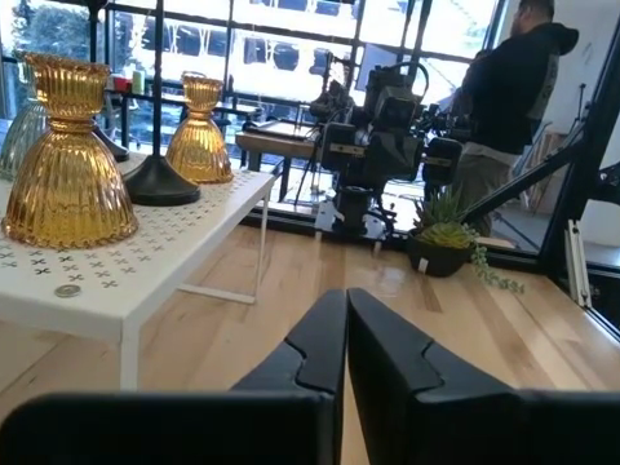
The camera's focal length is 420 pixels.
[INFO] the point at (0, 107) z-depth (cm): 408
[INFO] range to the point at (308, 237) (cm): 78
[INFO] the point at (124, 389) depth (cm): 18
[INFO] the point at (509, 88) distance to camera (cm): 244
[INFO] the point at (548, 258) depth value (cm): 76
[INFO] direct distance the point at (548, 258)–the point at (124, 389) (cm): 77
